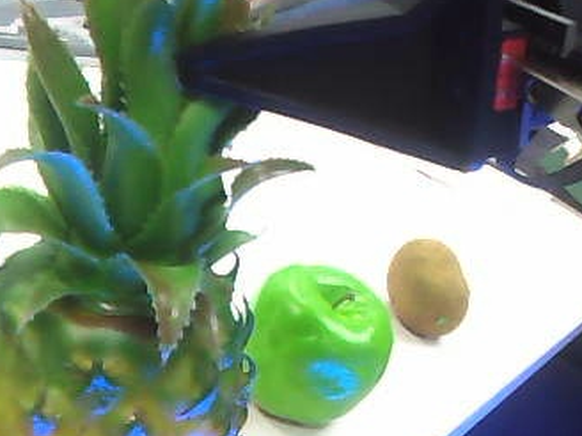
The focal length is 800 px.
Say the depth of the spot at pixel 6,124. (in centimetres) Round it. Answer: about 60cm
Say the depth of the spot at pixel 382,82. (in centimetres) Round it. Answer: about 21cm
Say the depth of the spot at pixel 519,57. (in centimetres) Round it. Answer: about 21cm
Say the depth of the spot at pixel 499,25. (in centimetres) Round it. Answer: about 20cm
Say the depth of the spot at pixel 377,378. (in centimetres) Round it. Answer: about 41cm
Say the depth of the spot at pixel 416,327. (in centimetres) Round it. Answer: about 54cm
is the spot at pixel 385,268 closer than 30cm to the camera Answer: no
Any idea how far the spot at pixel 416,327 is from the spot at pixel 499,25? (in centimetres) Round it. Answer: about 36cm
